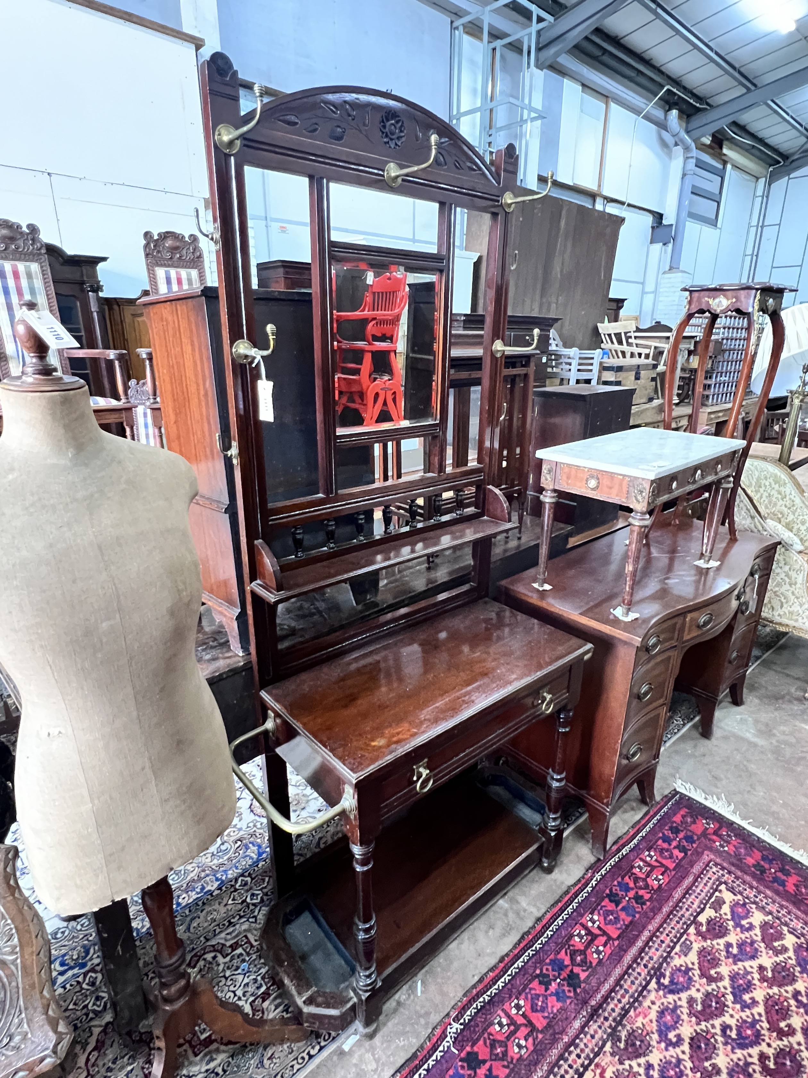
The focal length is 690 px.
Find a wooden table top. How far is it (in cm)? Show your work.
Position in the image: (420, 680)
Edge pixels: (291, 722), (588, 645)
Size in the image = √((588 − 291)² + (722 − 645)²) = 307 px
True size ≈ 74.4 cm
Depth = focal length × true size ÷ size in the image = 690 × 74.4 ÷ 307 = 167.2 cm
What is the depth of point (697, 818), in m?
2.199
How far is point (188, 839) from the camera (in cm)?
123.3
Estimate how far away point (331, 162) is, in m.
1.456
